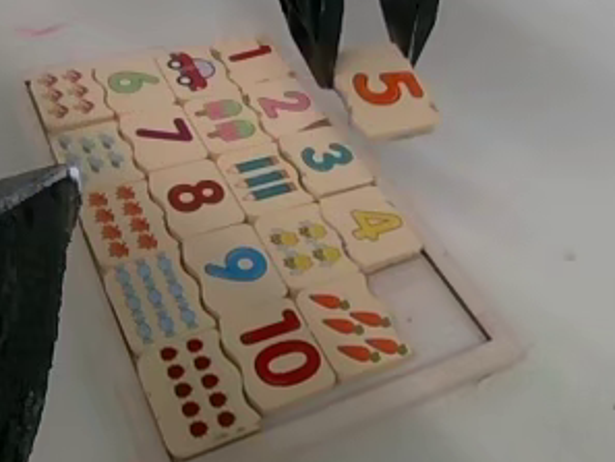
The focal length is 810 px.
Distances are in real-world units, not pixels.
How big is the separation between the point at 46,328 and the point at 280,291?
0.188 metres

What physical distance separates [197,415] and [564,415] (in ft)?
0.374

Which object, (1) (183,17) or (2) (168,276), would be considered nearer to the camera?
(2) (168,276)

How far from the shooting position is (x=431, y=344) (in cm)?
27.3

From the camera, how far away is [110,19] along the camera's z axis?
0.379 metres

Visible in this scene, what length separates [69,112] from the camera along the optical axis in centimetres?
32.4

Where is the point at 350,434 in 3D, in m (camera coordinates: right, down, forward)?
(0.013, 0.060, 0.248)

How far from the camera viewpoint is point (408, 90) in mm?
291

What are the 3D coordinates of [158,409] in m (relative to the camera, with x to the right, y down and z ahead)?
(-0.044, 0.052, 0.243)

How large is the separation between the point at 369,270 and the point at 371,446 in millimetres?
65

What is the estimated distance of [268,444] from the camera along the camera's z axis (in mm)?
242

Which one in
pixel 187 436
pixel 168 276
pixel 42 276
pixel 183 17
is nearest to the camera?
pixel 42 276

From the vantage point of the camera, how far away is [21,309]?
82 mm

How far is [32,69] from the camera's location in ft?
1.139

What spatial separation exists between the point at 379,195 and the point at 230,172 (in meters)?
0.058

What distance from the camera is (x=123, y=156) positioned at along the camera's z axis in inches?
12.24

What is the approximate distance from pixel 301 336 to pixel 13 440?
0.189 m

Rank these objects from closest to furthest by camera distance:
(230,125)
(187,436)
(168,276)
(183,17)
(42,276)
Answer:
(42,276)
(187,436)
(168,276)
(230,125)
(183,17)

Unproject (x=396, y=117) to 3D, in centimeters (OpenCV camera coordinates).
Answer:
(3.1, -4.0, 28.5)

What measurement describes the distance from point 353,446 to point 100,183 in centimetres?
13.3

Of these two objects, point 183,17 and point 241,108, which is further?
point 183,17

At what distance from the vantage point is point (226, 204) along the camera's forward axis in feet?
0.987

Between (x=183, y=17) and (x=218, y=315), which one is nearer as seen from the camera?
(x=218, y=315)
